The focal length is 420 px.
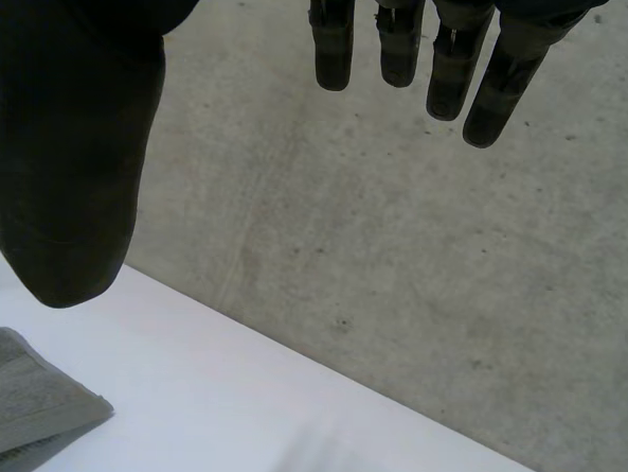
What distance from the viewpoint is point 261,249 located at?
0.684 m

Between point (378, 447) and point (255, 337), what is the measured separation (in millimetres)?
247

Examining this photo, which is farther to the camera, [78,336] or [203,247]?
[203,247]

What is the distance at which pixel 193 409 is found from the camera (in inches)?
17.77

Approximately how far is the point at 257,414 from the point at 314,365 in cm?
17.3

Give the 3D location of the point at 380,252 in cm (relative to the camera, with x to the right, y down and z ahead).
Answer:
(10.0, 2.5, 62.9)

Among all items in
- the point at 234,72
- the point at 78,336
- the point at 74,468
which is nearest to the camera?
the point at 74,468

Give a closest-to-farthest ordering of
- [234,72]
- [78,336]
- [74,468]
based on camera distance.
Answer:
[74,468] < [78,336] < [234,72]

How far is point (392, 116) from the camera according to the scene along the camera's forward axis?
610 mm

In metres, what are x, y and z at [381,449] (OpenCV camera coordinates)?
(0.083, 0.261, 0.508)

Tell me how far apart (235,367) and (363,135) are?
0.377 m

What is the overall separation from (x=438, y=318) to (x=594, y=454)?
0.899 feet

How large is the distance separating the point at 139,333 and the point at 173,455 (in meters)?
0.205

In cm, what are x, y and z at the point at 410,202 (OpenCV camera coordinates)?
(14.1, -5.0, 61.1)

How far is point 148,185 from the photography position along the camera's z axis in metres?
0.736

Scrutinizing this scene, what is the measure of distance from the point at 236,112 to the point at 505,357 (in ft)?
1.817

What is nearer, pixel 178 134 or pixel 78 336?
pixel 78 336

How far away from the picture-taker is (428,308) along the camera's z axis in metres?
0.615

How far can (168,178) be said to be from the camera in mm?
724

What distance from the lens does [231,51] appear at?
674mm

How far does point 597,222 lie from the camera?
21.42 inches

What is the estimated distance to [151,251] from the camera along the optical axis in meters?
0.744
